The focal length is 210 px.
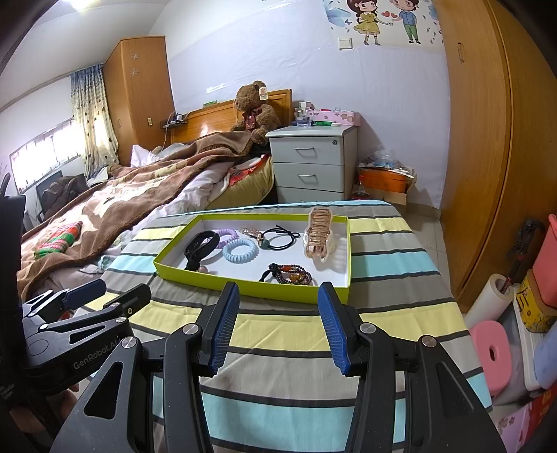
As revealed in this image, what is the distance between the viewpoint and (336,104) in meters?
1.172

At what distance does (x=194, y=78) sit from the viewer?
1572 mm

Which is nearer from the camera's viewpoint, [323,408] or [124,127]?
[323,408]

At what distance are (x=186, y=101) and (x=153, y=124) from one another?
41.7 centimetres

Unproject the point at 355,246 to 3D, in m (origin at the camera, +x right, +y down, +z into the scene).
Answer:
(0.120, 0.019, 0.314)

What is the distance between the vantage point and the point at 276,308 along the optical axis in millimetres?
237

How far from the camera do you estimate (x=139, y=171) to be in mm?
1308

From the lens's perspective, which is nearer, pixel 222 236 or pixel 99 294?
pixel 99 294

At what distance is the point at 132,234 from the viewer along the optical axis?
570 mm

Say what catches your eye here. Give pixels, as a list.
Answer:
- black elastic tie (280,236)
- beaded bracelet (291,274)
- black band (200,245)
- wooden wardrobe (487,139)
- pink stool (491,352)
- light blue coil tie (240,250)

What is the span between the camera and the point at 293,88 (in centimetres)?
124.6

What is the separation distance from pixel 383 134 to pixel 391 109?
175mm

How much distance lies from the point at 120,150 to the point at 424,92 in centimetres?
302.0

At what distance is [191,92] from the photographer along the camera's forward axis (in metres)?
1.675

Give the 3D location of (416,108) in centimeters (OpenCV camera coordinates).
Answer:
(84.7, -76.0, 93.1)

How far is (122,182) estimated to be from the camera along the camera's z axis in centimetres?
130.4

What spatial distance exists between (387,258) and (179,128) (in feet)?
7.448

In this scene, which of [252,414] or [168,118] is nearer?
[252,414]
